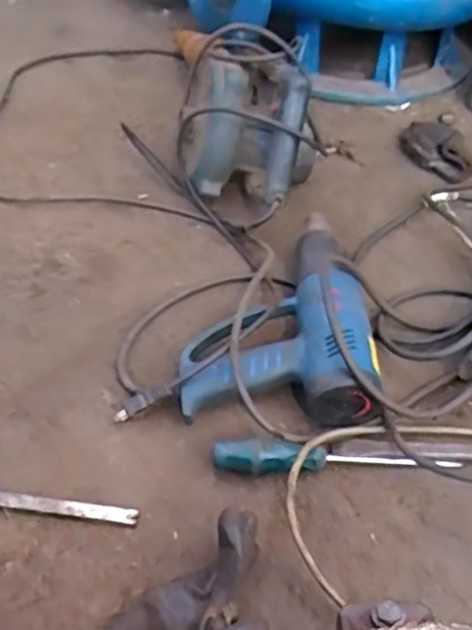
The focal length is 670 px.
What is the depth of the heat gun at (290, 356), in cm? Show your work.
Opposite edges: (317, 213), (317, 424)
Actual size ≈ 21.3 cm
Apparent size = 424 - 213 = 211 px
Distance = focal length × actual size / apparent size = 670 × 21.3 / 211 = 67.6 cm
